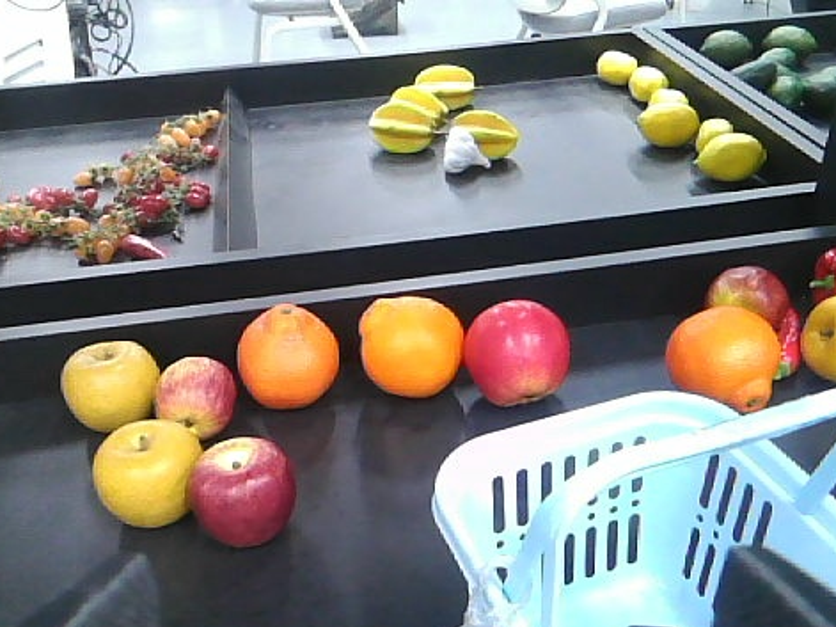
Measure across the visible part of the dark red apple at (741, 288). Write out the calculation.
Physical span ~ 7.3 cm
Opposite edges: (714, 280), (790, 304)
Apparent span = sqrt((790 - 714)**2 + (304 - 280)**2) = 80 px
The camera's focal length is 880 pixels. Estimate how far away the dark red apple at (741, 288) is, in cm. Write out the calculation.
Distance from the camera = focal length * physical span / apparent span = 880 * 7.3 / 80 = 80.3 cm
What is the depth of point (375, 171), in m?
1.262
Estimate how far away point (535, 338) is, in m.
0.747
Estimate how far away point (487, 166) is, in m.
1.244
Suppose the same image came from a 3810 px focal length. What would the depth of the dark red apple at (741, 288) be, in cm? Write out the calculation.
Distance from the camera = focal length * physical span / apparent span = 3810 * 7.3 / 80 = 347.7 cm
